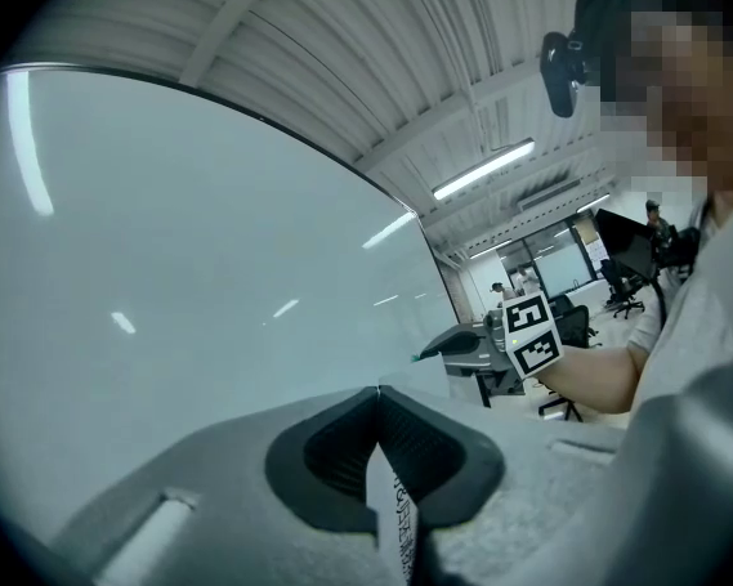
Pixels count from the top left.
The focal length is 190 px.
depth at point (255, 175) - 18.7 centimetres
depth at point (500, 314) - 23.5 centimetres
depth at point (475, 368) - 22.9 centimetres
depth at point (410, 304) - 35.0 centimetres
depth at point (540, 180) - 252.3 centimetres
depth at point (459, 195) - 262.1 centimetres
